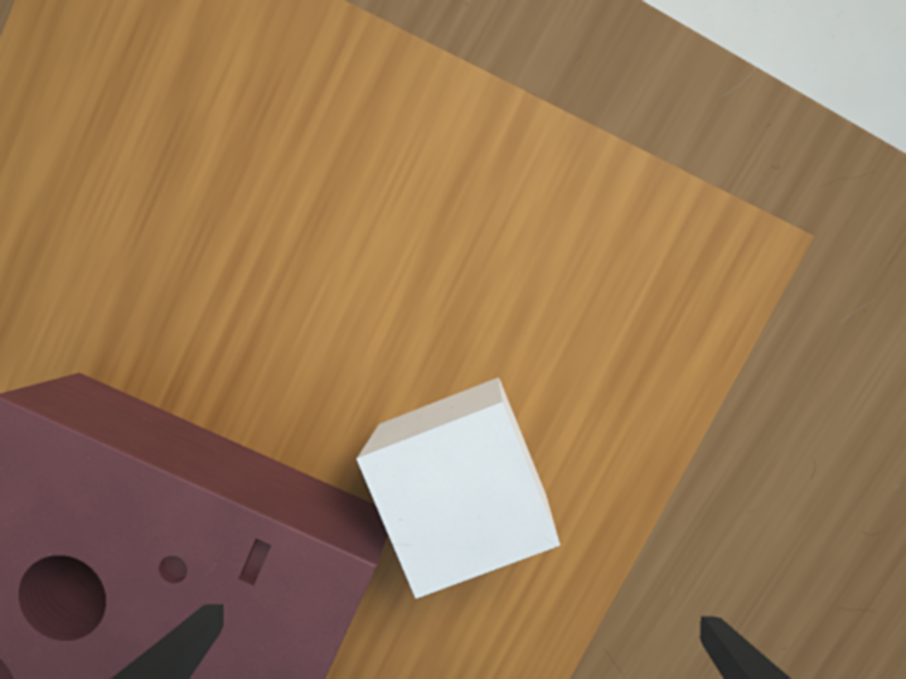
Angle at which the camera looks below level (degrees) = 84
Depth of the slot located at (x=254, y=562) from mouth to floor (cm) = 0.5
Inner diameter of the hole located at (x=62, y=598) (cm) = 2.7
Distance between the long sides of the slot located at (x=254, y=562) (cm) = 0.5
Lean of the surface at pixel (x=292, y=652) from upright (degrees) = 90
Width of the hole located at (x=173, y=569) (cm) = 0.8
